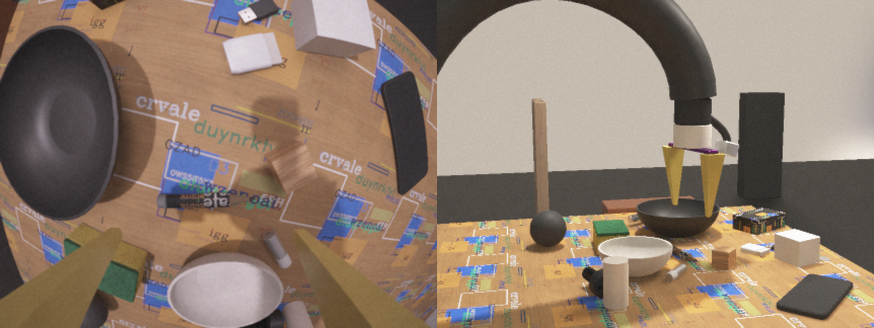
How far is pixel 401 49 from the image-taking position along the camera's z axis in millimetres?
144

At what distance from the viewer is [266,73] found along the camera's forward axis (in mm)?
158

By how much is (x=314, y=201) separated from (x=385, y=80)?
6.21 inches

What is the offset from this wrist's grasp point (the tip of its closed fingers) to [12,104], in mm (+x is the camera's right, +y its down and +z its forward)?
(-207, -101, 24)

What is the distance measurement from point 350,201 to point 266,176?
0.107 meters

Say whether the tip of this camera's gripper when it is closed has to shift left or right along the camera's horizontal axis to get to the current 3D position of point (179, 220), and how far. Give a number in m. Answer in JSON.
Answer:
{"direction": "left", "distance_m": 0.031}

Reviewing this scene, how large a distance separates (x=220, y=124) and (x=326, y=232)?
16.7cm

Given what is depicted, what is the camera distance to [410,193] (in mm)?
191

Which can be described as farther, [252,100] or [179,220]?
[179,220]

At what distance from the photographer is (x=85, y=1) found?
5.18 inches

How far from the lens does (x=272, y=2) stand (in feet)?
0.437

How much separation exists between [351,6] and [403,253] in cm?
36.8

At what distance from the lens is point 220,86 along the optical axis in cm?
16.1

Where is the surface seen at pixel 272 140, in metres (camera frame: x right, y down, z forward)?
(0.048, -0.021, 0.173)

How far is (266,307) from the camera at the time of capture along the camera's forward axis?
18.9 centimetres

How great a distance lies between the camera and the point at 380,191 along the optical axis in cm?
18.9

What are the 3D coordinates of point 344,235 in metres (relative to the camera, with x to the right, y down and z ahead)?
(0.152, 0.086, 0.203)

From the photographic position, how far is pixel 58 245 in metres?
0.207

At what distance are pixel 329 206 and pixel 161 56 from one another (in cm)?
22.0

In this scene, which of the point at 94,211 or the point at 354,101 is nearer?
the point at 354,101

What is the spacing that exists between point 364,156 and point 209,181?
0.544ft

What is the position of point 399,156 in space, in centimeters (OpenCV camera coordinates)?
(20.9, -0.9, 16.9)

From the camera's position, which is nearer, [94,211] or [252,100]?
[252,100]

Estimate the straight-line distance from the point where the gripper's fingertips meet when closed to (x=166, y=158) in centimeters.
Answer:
9.5
